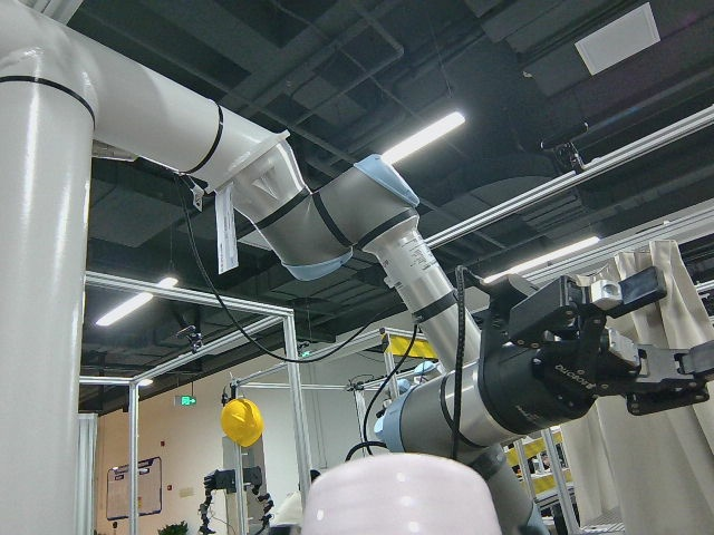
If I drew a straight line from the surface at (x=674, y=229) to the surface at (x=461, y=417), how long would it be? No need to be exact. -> 1.6 m.
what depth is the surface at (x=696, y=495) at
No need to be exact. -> 1.6 m.
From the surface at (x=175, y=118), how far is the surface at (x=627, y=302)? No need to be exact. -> 0.6 m.
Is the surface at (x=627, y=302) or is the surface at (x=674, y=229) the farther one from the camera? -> The surface at (x=674, y=229).
